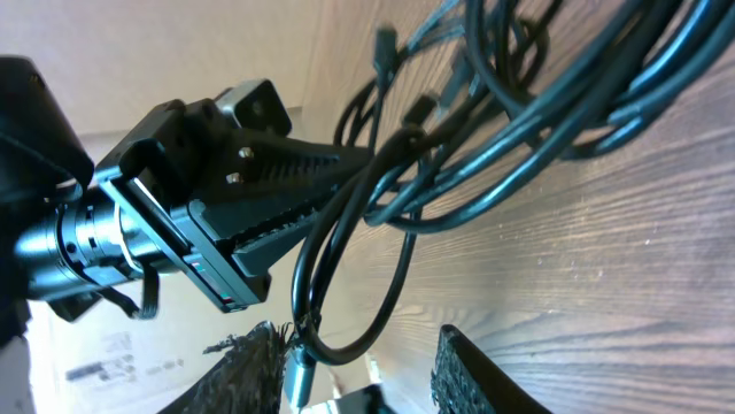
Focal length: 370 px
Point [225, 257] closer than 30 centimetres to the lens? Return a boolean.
True

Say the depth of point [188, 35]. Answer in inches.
Maybe 25.4 inches.

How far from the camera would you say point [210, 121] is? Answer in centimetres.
Estimated at 18.4 centimetres.

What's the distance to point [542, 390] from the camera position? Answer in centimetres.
33.6 centimetres.

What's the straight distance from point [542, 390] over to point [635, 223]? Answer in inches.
Best guess: 7.8 inches.

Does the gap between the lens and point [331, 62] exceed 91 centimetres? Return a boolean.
False

